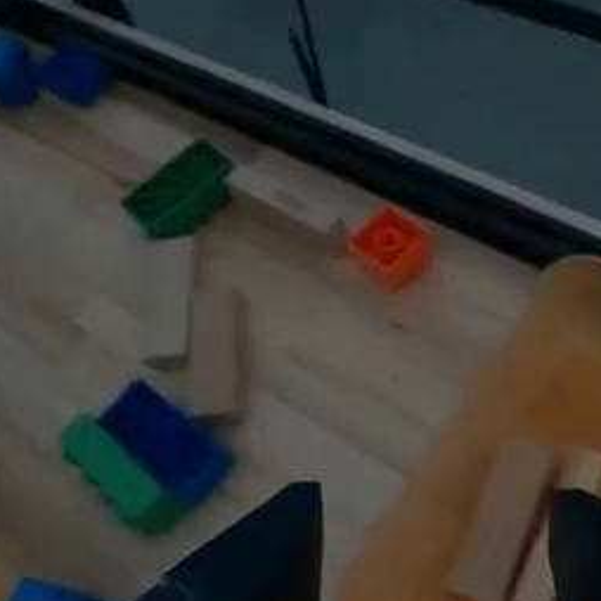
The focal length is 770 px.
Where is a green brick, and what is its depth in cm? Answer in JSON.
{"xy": [114, 474], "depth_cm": 35.7}
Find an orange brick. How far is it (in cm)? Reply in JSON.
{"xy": [393, 240], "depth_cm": 40.1}
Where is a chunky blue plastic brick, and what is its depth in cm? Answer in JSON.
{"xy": [183, 457], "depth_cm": 36.3}
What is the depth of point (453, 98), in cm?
157.7
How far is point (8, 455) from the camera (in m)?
0.409
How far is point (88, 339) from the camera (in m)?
0.432
